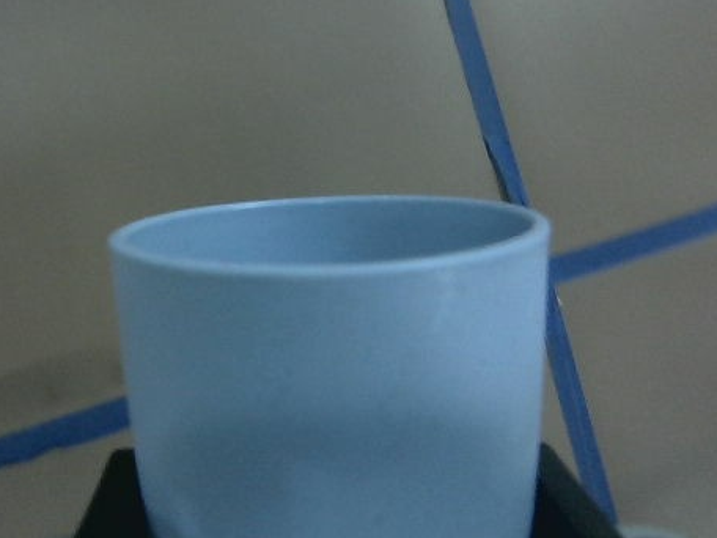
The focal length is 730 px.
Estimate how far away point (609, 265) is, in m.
0.28
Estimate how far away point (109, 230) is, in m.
0.23
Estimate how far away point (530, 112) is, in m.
0.27
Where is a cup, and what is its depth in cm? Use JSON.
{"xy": [332, 370], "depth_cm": 11.2}
